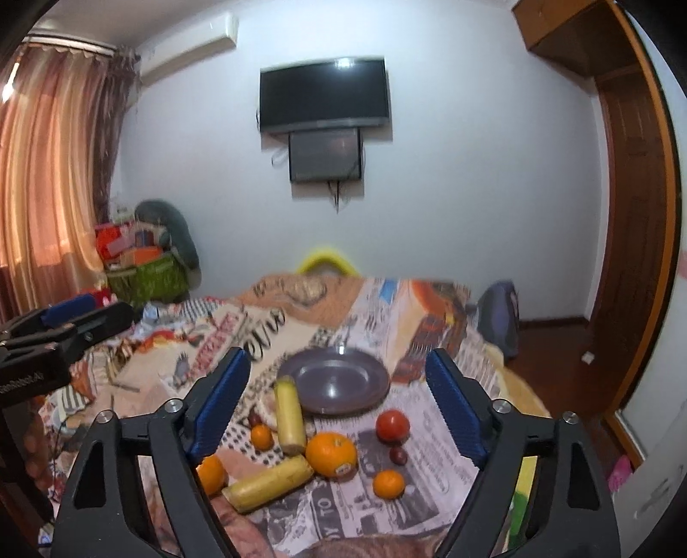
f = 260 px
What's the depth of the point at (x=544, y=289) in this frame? 4.8 feet
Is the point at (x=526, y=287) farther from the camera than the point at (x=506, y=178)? yes
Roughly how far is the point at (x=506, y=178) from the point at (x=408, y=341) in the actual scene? 4.5 feet
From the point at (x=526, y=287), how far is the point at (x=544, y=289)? 0.6 feet
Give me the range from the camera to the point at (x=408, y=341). 1.8 feet
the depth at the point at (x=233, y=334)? 1.9 feet
